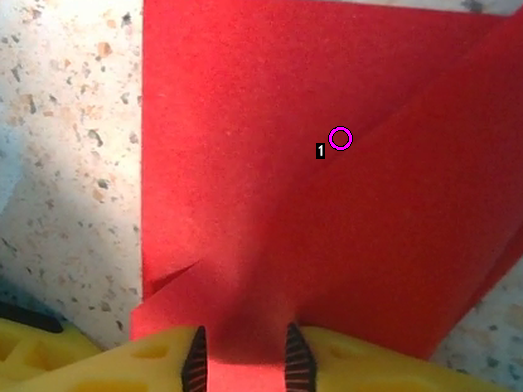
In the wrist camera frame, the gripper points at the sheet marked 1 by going up.
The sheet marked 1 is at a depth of 75 millimeters.
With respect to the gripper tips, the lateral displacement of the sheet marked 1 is 14 millimeters right.
